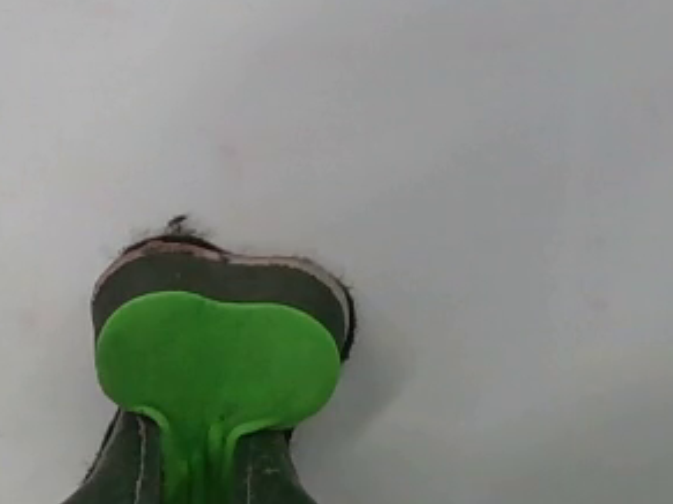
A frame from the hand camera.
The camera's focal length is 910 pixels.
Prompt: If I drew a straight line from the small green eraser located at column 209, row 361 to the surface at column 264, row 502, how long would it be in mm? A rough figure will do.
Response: 26 millimeters

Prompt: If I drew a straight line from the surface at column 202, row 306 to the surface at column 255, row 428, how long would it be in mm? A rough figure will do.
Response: 21 millimeters

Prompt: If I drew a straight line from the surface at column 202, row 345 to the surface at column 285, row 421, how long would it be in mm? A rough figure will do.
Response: 17 millimeters

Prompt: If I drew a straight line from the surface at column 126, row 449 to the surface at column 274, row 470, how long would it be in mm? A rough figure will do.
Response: 21 millimeters

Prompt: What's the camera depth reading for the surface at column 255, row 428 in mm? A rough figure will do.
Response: 128 millimeters

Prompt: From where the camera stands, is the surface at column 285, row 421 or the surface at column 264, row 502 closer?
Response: the surface at column 264, row 502

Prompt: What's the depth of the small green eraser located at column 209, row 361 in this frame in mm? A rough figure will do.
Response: 123 millimeters

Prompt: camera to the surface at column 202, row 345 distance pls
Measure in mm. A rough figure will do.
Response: 122 millimeters

